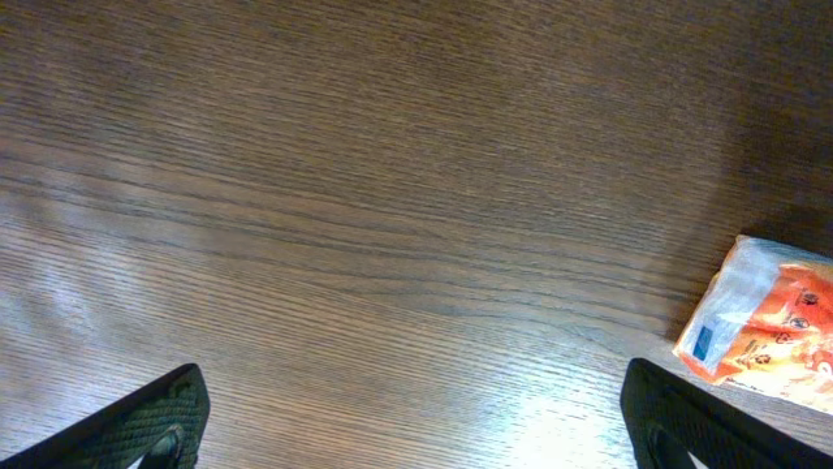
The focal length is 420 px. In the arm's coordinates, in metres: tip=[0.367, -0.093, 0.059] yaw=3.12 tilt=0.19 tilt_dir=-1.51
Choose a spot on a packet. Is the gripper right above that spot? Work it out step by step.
Packet: at (756, 339)
Where the gripper would land: (419, 278)
Error right in the image ~ 0.124 m
Error up in the image ~ -0.017 m
Image right, in the arm's axes = (cos(yaw), sin(yaw)) = (cos(3.12), sin(3.12)) = (-1.000, 0.022)
Image up, in the arm's axes = (-sin(yaw), cos(yaw)) = (-0.022, -1.000)
Move = error right * image right + error up * image up = 0.124 * (-1.000, 0.022) + (-0.017) * (-0.022, -1.000) = (-0.124, 0.020) m
Goal = tip + move = (0.367, -0.093) + (-0.124, 0.020) = (0.243, -0.073) m
Length of the move = sqrt((-0.124)**2 + 0.020**2) = 0.126 m
Lined up (within 0.02 m)? 0.126 >= 0.02, so no
